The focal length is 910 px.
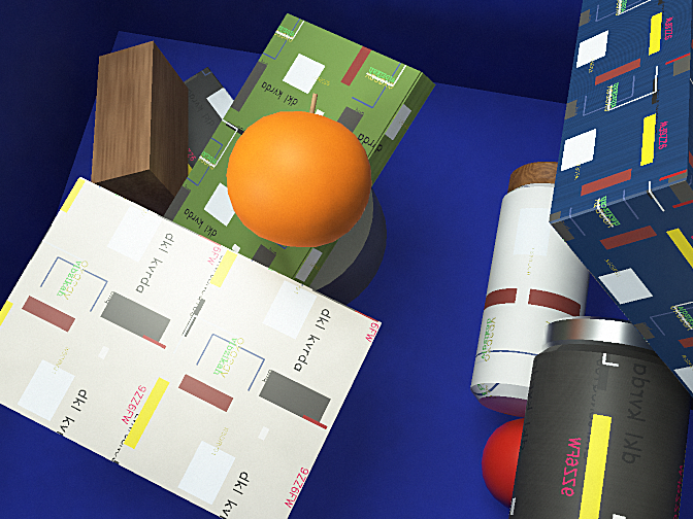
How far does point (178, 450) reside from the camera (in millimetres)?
473

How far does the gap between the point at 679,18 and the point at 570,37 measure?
187mm

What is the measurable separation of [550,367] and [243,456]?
0.17 m

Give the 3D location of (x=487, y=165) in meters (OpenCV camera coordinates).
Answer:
(0.102, -0.068, 0.662)

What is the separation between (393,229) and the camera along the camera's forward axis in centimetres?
64.8

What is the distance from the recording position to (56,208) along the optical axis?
2.159 feet

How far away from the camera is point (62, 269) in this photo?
1.620 feet

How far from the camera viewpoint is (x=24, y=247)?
0.62 m

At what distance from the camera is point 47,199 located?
64.1cm

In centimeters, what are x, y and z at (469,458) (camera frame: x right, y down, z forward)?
(8.0, 12.9, 59.3)

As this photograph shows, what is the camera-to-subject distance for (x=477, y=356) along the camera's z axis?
550 millimetres

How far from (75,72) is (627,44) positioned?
39.3cm

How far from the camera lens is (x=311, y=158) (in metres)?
0.43

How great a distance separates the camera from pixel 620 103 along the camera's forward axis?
1.325ft

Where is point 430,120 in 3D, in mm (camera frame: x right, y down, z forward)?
(62, -103, 675)

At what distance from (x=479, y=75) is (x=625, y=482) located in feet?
1.10

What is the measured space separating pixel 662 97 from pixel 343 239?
0.731 ft

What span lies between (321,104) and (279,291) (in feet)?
0.38
